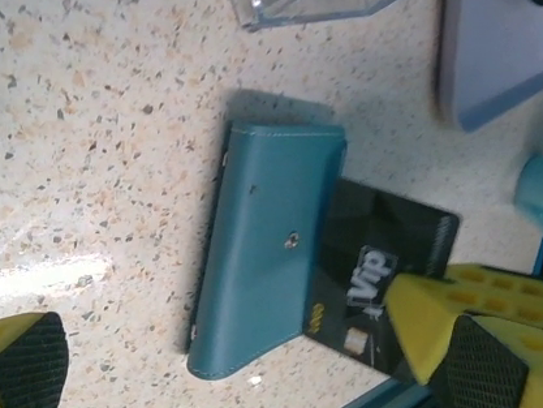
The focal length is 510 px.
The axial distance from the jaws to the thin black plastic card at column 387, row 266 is 10.6cm.
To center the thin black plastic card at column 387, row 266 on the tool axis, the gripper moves 5.6cm right and 6.9cm down.
